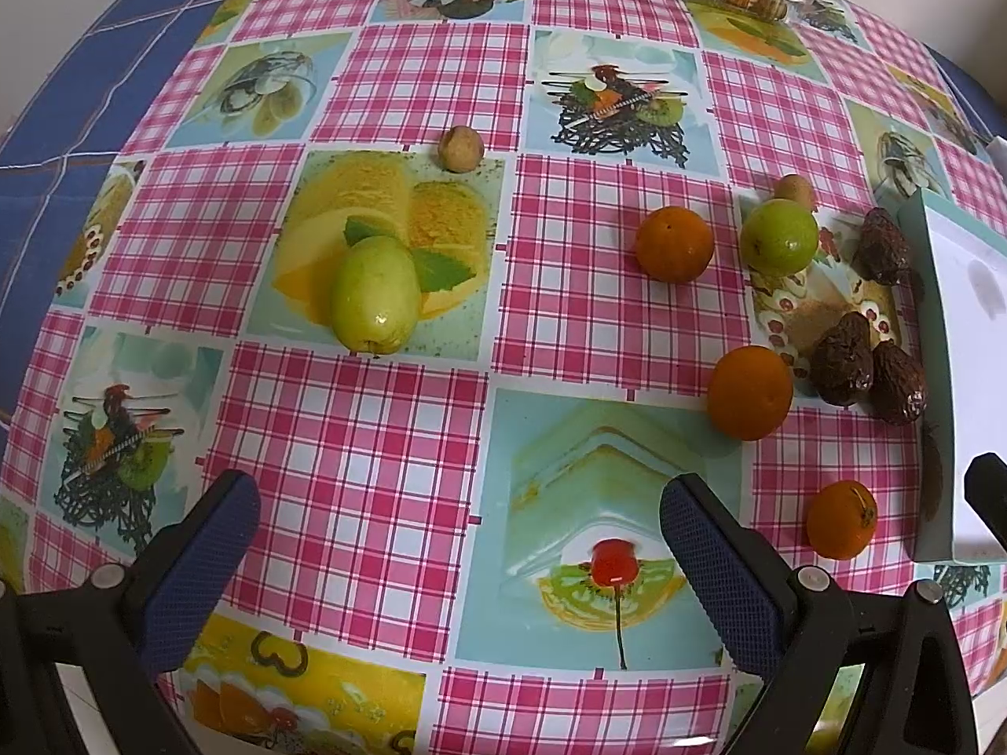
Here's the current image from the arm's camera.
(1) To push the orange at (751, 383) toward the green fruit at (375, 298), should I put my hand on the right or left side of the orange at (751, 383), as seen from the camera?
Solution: right
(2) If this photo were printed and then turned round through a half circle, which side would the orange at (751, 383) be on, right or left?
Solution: left
